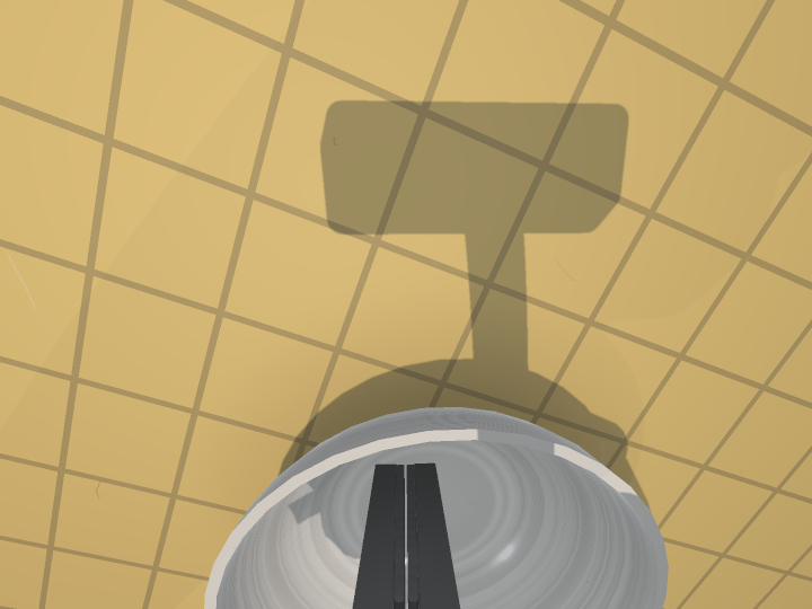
jaw tips to the bowl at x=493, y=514 forward along the gripper's pointing direction: 19 mm
side shift to align with the bowl: right 34 mm
forward distance from fingertips along the gripper's pointing direction to the spot at x=397, y=402: 21 mm
the spot at x=109, y=404 target offset from fingertips: left 100 mm / up 16 mm / forward 16 mm
the spot at x=397, y=402 side-to-side offset from the fingertips: left 3 mm
vertical aim offset for the bowl, gripper frame: down 36 mm
